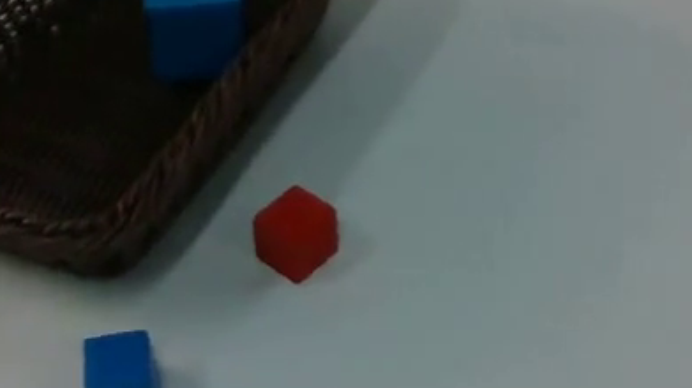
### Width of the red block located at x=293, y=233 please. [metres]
about 0.041 metres

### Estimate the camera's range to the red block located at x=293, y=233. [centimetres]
about 49.7 centimetres

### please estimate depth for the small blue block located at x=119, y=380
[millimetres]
about 445 millimetres

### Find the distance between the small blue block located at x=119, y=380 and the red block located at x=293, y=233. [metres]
about 0.109 metres

